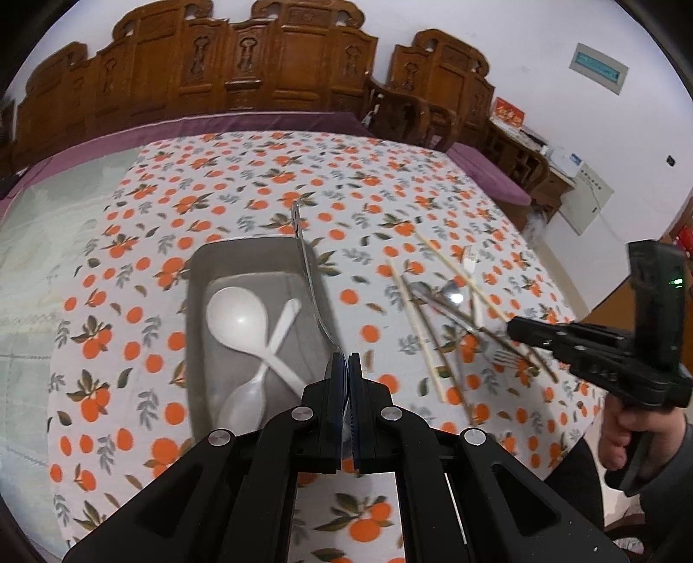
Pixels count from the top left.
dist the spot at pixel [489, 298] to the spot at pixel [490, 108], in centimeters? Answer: Estimated: 159.3 cm.
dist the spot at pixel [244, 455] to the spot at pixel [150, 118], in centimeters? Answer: Estimated: 139.2 cm.
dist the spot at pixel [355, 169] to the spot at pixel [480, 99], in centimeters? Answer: Estimated: 136.1 cm.
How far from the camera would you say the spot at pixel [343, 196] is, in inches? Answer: Depth: 16.5 in.
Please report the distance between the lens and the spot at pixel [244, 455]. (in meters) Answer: The spot at pixel [244, 455] sits about 0.064 m away.
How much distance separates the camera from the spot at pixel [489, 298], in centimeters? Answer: Roughly 35.6 cm from the viewpoint.
